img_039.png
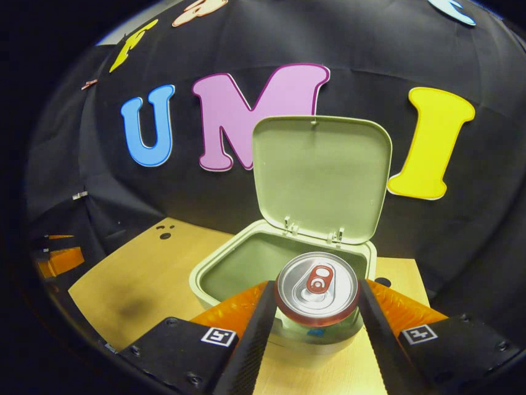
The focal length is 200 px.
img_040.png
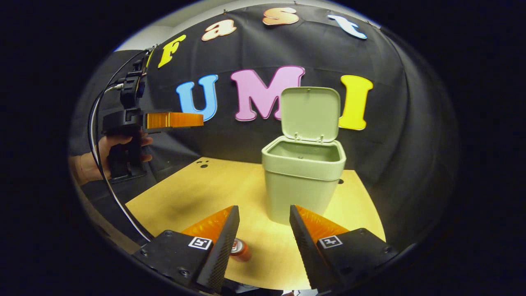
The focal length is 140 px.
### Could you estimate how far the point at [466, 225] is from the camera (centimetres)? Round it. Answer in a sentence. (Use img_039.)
Along the camera's viewing axis, the point at [466, 225] is 32 cm out.

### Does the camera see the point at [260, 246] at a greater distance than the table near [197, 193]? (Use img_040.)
No.

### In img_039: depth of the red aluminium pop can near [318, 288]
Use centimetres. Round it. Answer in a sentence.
In camera coordinates, the red aluminium pop can near [318, 288] has a depth of 11 cm.

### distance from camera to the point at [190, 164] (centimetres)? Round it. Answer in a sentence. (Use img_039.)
Looking through the camera, the point at [190, 164] is about 58 cm away.

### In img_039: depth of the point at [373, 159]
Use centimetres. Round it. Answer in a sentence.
The point at [373, 159] is at a depth of 20 cm.

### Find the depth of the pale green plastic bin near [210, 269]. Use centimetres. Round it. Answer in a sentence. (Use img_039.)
The estimated depth of the pale green plastic bin near [210, 269] from the camera is 24 cm.

